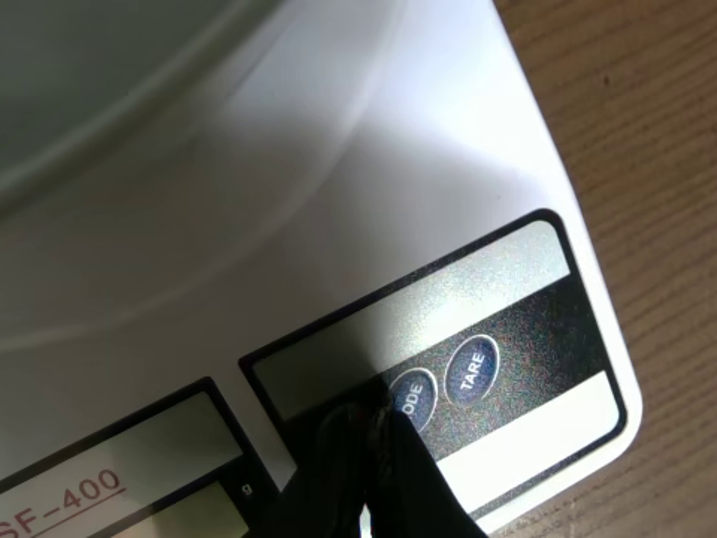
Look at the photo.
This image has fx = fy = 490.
Operator: Work out how much the end effector should move sideways and vertically to point at the button at (475, 359). I need it in inches.
Robot: Shift 0.9 inches to the right and 0.5 inches up.
Operator: Is the scale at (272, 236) positioned less than 0.8 inches from the arm's fingertips?
Robot: nope
Operator: What distance separates the button at (475, 359) from the camera, in inches?
Robot: Roughly 3.9 inches.
